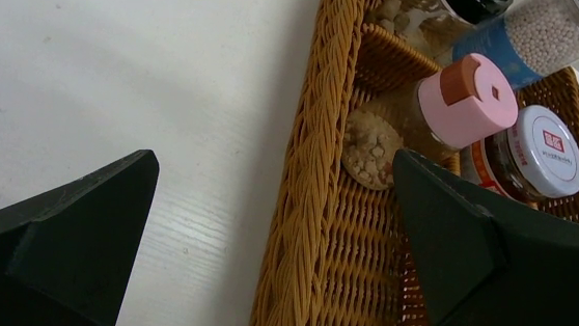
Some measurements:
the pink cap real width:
0.056 m
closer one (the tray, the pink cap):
the pink cap
